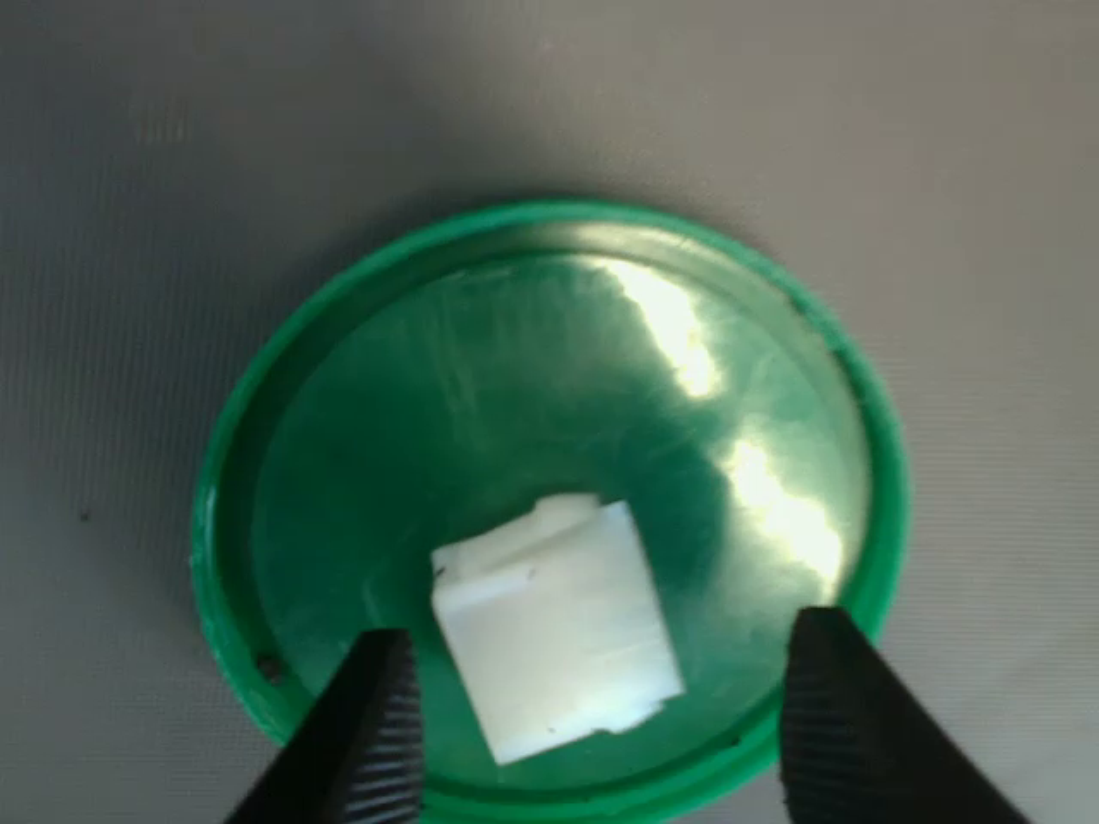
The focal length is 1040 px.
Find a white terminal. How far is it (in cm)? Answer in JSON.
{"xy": [555, 627], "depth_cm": 12.6}
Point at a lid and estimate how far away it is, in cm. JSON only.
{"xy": [464, 395], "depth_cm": 12.4}
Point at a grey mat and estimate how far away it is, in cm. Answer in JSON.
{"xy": [964, 155], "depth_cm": 12.2}
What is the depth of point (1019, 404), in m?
0.135
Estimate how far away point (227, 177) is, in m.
0.115
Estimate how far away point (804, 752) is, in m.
0.107
